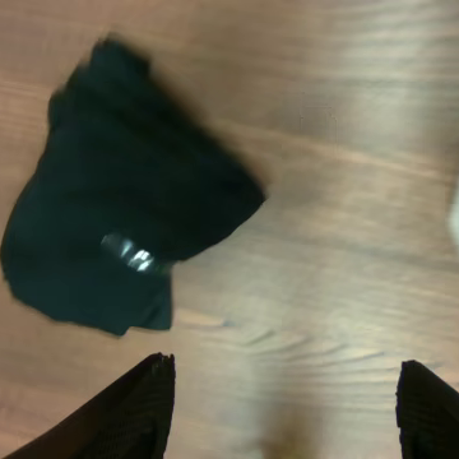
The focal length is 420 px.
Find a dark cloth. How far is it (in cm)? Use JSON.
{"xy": [138, 182], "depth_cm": 29.1}
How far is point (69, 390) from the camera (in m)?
0.40
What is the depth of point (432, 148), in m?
0.28
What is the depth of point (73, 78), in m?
0.29
